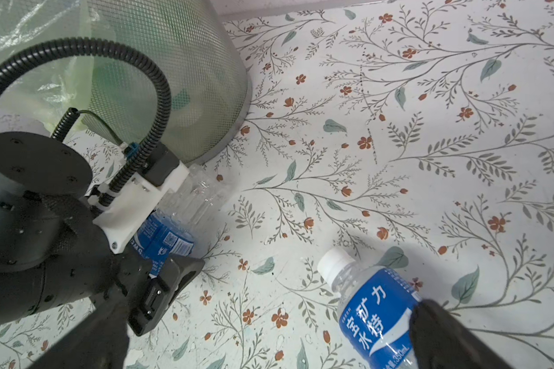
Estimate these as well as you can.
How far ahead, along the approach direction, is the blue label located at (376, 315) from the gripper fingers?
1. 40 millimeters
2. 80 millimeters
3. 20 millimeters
2.
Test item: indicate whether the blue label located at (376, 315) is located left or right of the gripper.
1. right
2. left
1.
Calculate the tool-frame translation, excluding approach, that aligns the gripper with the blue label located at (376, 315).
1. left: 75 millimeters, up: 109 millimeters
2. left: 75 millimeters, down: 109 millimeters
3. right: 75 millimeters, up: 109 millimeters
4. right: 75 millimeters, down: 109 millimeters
4.
